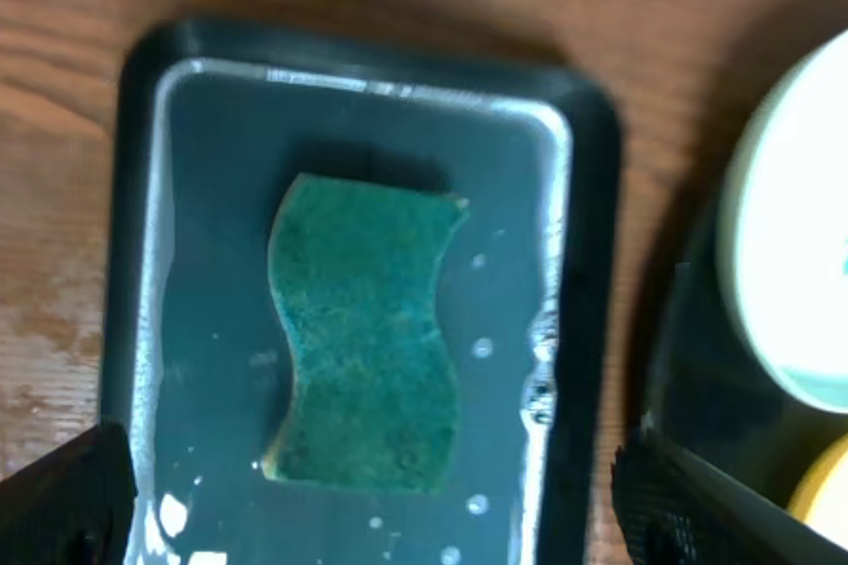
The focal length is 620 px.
**Question:** Operator check: the wet tray seen at (259, 105) left or right of TCP?
**Answer:** left

**Question:** How far to the side of the end effector does the dark green sponge seen at (360, 238) lie in cm?
**Answer:** left by 0.5

**Question:** how far ahead of the gripper tips is the dark green sponge seen at (360, 238) along its axis
(in cm) Number only.
**Answer:** 13.5

**Question:** Point the gripper at the wet tray seen at (259, 105): going by the camera picture, up or down?
**Answer:** up

